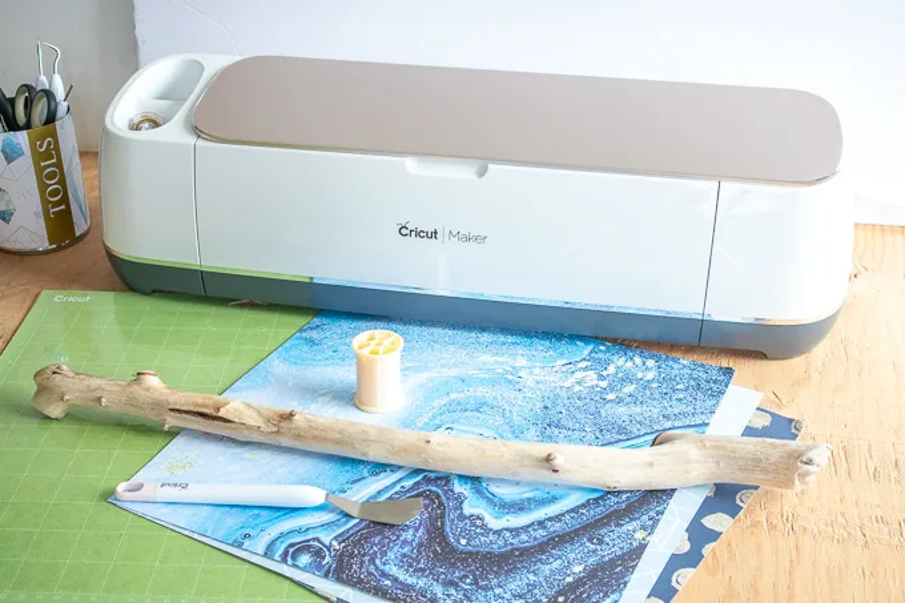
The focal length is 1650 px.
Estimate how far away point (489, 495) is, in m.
1.099
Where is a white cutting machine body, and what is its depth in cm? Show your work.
Position in the image: (483, 199)
Edges: (100, 167), (851, 230)
Size in the image = √((851 − 100)² + (230 − 167)²) = 754 px
Actual size ≈ 55.5 cm
Depth = focal length × actual size / size in the image = 1650 × 55.5 / 754 = 121.5 cm
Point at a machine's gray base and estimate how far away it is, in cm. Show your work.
Position in the image: (481, 310)
Edges: (113, 268), (816, 342)
Size in the image = √((816 − 113)² + (342 − 268)²) = 707 px
Actual size ≈ 53.1 cm
Depth = focal length × actual size / size in the image = 1650 × 53.1 / 707 = 123.9 cm
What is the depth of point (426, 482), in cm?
110.8
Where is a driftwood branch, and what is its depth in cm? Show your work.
Position in the image: (443, 450)
Edges: (33, 397), (811, 477)
Size in the image = √((811 − 33)² + (477 − 397)²) = 782 px
Actual size ≈ 52.5 cm
Depth = focal length × actual size / size in the image = 1650 × 52.5 / 782 = 110.8 cm
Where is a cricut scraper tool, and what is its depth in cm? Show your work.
Position in the image: (266, 498)
Edges: (117, 487), (421, 509)
Size in the image = √((421 − 117)² + (509 − 487)²) = 305 px
Actual size ≈ 20.0 cm
Depth = focal length × actual size / size in the image = 1650 × 20.0 / 305 = 108.2 cm
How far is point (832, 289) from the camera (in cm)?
119.8
